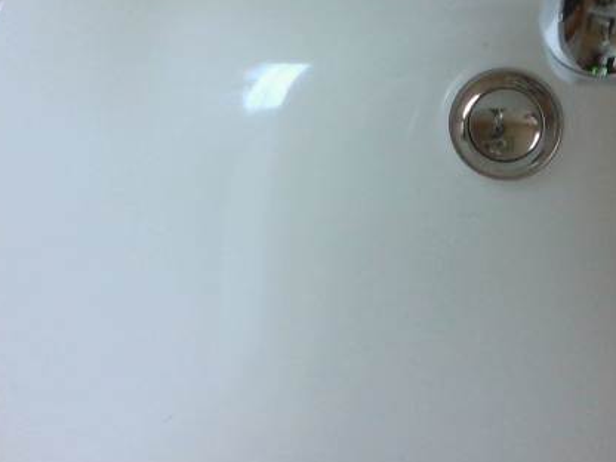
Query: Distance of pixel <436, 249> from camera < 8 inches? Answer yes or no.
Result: No.
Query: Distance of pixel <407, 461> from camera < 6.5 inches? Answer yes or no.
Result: No.
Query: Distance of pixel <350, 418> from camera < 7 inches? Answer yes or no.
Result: No.
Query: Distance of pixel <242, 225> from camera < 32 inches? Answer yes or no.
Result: Yes.
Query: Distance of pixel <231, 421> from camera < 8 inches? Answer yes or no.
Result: No.
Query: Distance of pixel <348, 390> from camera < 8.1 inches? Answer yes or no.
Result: No.
